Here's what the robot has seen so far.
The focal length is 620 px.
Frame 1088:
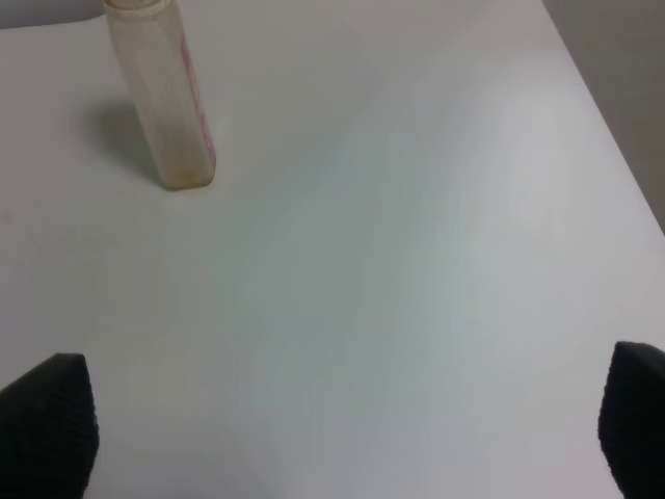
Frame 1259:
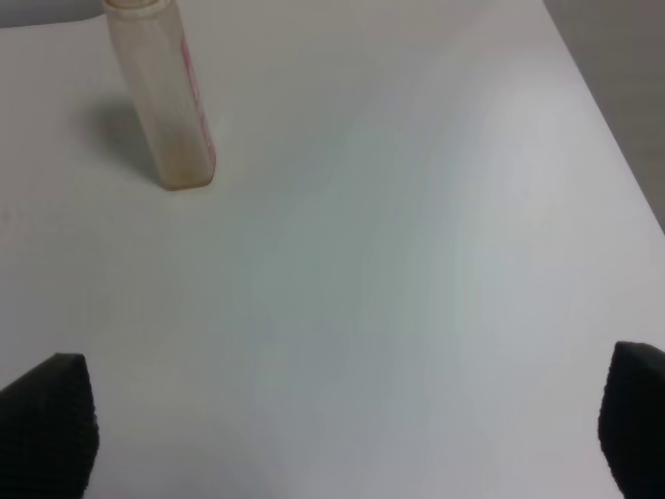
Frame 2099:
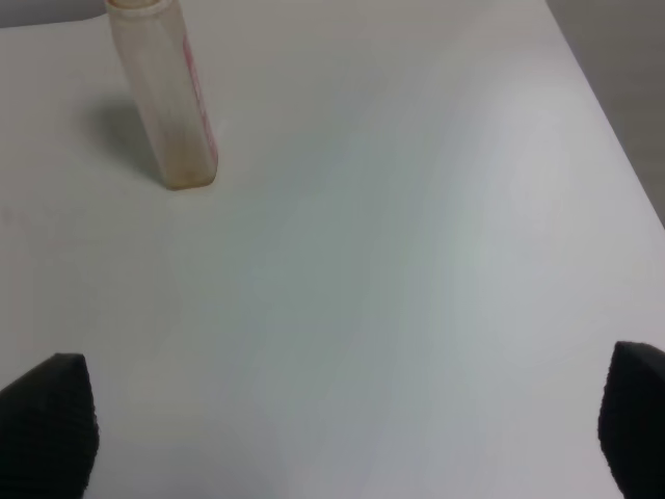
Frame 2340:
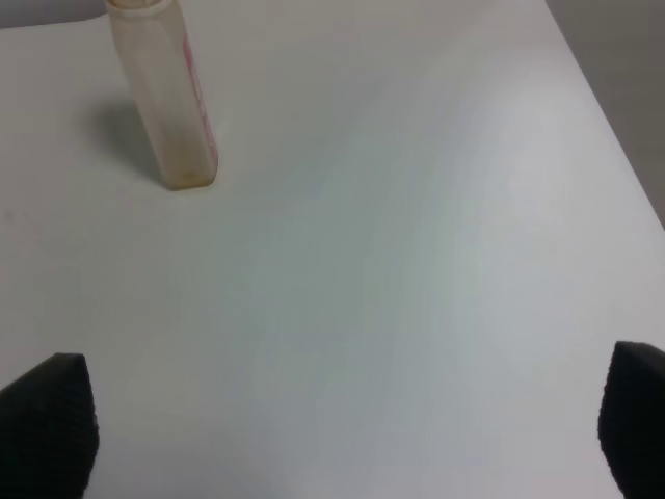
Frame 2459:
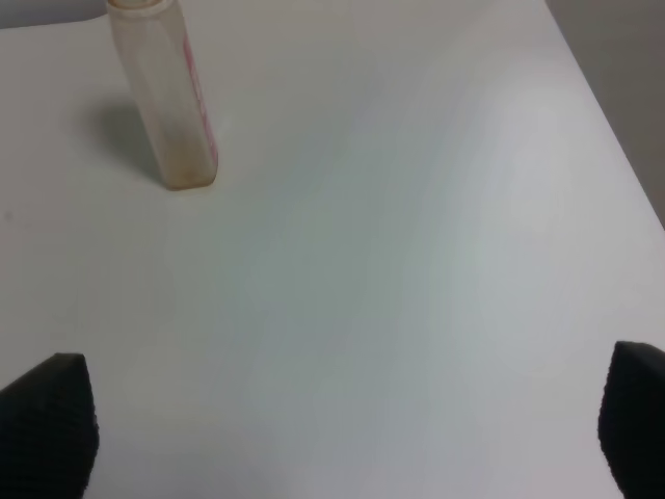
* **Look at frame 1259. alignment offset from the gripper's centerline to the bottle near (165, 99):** left 11 centimeters, up 1 centimeter
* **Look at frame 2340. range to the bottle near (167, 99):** 40 centimeters
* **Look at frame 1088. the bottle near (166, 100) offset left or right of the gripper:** left 11 centimeters
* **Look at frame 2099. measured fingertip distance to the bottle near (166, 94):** 32 centimeters
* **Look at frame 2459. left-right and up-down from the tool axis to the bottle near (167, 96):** left 11 centimeters, up 1 centimeter
